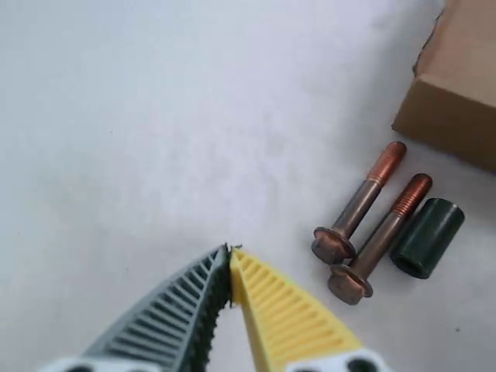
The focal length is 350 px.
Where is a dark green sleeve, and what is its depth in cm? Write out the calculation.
Pixel: (428, 236)
Opposite edges: (403, 272), (447, 200)
Apparent size = sqrt((447 - 403)**2 + (272 - 200)**2) = 84 px
Real size ~ 3.7 cm
Distance from the camera = focal length * real size / apparent size = 350 * 3.7 / 84 = 15.4 cm
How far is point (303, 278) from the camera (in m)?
0.16
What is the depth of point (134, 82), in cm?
21.1
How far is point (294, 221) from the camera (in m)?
0.17
